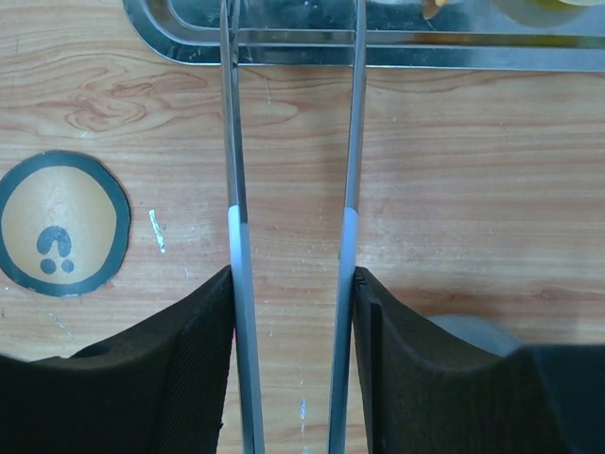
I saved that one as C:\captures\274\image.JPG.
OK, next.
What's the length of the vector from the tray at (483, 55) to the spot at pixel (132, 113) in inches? About 7.5 inches, straight-line.
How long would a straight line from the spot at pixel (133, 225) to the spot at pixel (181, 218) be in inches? It's about 1.1 inches.
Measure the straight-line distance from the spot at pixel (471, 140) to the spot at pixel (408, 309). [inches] About 6.0 inches, straight-line.
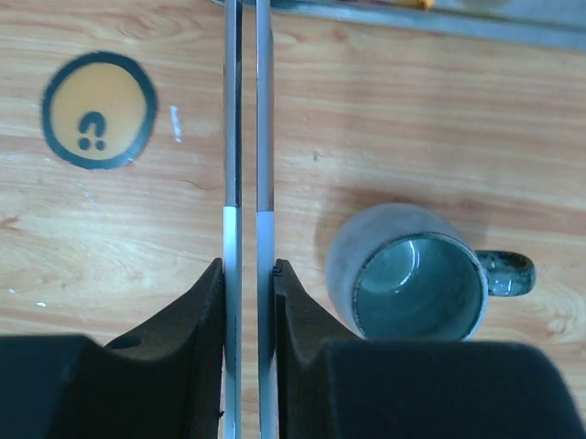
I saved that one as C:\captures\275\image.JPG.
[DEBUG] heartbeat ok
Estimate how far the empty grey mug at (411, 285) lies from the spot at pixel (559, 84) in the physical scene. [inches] About 7.3 inches.
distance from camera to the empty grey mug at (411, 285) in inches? 12.2 inches, roughly.
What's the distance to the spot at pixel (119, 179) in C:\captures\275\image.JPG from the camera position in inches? Roughly 11.6 inches.
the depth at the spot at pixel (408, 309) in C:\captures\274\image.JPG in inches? Roughly 3.9 inches.
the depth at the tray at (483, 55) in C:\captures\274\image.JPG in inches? Close to 8.1 inches.
